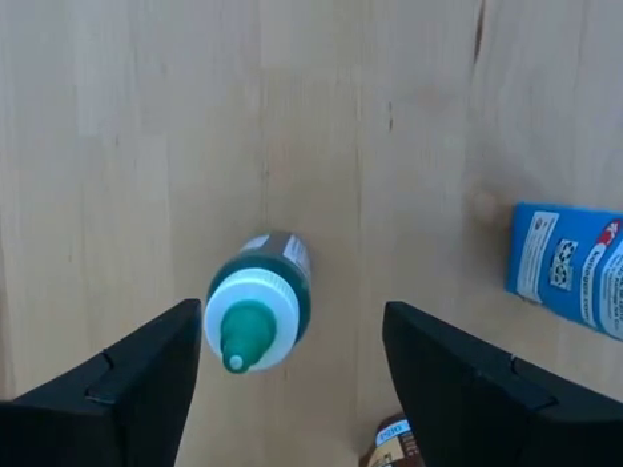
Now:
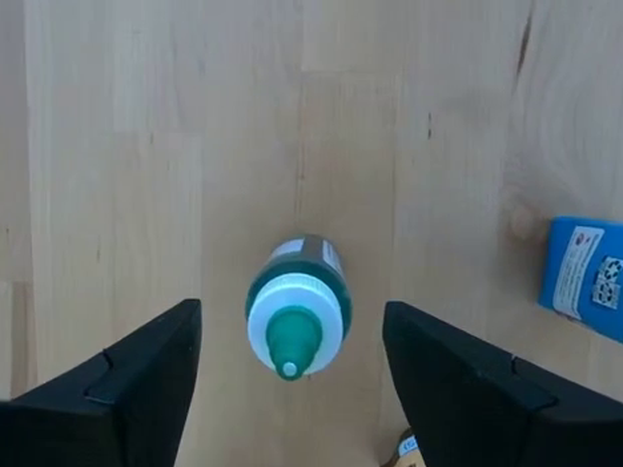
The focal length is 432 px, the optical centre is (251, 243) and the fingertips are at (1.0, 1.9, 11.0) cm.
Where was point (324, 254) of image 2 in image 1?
[286, 249]
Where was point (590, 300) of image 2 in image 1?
[548, 282]
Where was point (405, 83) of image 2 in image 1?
[364, 76]
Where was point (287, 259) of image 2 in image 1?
[246, 255]
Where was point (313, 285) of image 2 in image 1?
[267, 279]
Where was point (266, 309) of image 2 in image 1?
[222, 303]
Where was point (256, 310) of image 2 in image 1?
[212, 305]
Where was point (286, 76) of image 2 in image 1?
[246, 73]
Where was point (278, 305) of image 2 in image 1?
[233, 299]
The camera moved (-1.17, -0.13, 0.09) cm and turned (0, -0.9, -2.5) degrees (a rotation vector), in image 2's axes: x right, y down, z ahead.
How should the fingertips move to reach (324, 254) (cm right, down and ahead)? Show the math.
Same point in image 1: (286, 249)
Lens distortion: small
Without the rotation = (286, 249) rotated by (0, 0.9, 2.5) degrees = (293, 251)
Disparity in x = 293 − 324 = -31 px
Pixels from centre = 293 − 251 = 42 px
Depth = (focal length × move right − pixels from centre × move ahead) / disparity = (432 × (-1.17) − 42 × 0.09) / (-31) = (-505.44 − 3.78) / (-31) = -509.22 / (-31) = 16.4 cm
Right of the camera = (x − centre x) × depth / focal length = (324 − 251) × 16.4 / 432 = 2.8 cm
Down from the camera = (y − centre y) × depth / focal length = (254 − 243) × 16.4 / 432 = 0.4 cm
Offset = (right, down, depth) − fingertips = (2.8, 0.4, 16.4) − (1.0, 1.9, 11.0) = (1.8, -1.5, 5.4) cm
Between the fingers? no
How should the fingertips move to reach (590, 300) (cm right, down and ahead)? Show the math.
Same point in image 1: (548, 282)
Lens distortion: small
Without the rotation = (548, 282) rotated by (0, 0.9, 2.5) degrees = (556, 296)
Disparity in x = 556 − 590 = -34 px
Pixels from centre = 556 − 251 = 305 px
Depth = (focal length × move right − pixels from centre × move ahead) / disparity = (432 × (-1.17) − 305 × 0.09) / (-34) = (-505.44 − 27.45) / (-34) = -532.89 / (-34) = 15.7 cm
Right of the camera ≈ 12.5 cm
Down from the camera ≈ 2.1 cm
Offset = (right, down, depth) − fingertips = (12.5, 2.1, 15.7) − (1.0, 1.9, 11.0) = (11.5, 0.2, 4.7) cm
Between the fingers? no
